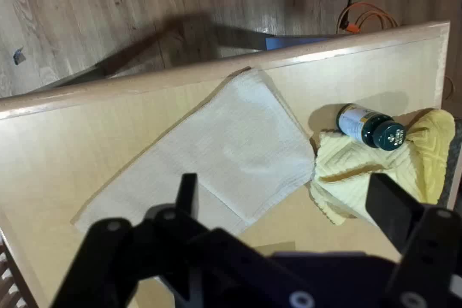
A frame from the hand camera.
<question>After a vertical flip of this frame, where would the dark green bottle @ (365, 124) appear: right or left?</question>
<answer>right</answer>
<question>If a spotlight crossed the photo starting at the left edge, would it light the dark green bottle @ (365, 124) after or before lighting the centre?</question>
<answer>after</answer>
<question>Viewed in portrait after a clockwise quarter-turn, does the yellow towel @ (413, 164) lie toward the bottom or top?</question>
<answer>bottom</answer>
